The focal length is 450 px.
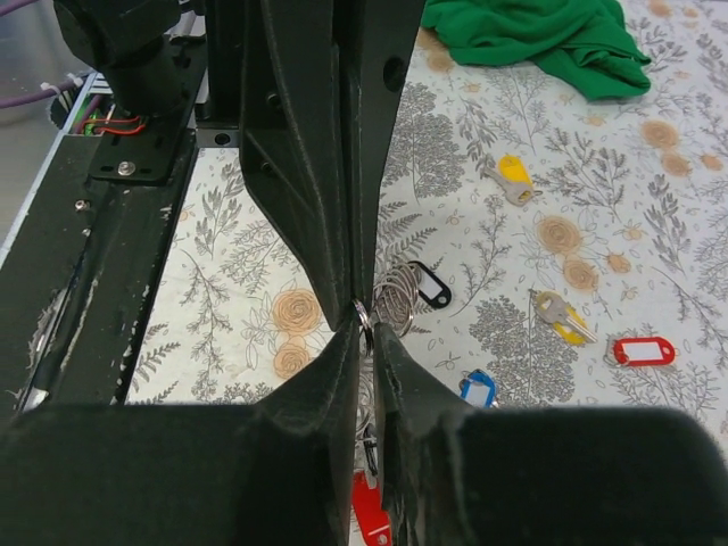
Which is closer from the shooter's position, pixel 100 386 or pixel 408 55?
pixel 408 55

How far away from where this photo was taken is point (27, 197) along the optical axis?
0.386m

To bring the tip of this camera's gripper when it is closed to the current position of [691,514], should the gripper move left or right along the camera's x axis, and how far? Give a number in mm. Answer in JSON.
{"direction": "right", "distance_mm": 22}

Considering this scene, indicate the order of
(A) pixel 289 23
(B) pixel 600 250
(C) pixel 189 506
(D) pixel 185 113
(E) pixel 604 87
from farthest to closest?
(E) pixel 604 87
(D) pixel 185 113
(B) pixel 600 250
(A) pixel 289 23
(C) pixel 189 506

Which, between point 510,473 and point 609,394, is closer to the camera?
point 510,473

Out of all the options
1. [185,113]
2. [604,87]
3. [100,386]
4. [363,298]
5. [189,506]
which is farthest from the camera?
[604,87]

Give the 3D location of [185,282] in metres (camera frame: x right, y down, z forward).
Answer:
(-0.147, 0.004, 0.359)

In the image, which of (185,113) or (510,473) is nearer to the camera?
(510,473)

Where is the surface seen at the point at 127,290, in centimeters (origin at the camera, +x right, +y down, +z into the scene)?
(-19.2, 1.0, 35.3)

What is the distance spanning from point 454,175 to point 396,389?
35.9cm

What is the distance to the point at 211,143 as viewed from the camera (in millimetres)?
179

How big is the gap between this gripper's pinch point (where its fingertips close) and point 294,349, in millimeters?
199

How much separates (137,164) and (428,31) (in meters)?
0.353

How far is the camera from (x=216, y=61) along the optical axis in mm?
158

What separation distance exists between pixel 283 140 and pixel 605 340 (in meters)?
0.304

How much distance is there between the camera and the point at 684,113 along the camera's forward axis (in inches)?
18.50

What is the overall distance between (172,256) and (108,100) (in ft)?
0.678

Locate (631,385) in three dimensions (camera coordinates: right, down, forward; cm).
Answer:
(20.0, 8.1, 33.5)

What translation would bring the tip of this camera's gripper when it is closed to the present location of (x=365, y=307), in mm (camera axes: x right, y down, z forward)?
(0, -9, -3)

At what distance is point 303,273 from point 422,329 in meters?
0.107

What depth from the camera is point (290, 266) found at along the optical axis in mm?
369

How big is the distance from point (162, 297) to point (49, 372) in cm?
9.2

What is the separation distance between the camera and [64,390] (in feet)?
1.037

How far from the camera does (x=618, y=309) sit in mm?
362

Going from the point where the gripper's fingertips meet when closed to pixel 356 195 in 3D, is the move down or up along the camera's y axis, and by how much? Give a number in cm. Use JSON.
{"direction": "up", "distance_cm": 4.4}

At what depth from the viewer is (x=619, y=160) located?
43.5 centimetres

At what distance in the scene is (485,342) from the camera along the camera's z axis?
0.346 m
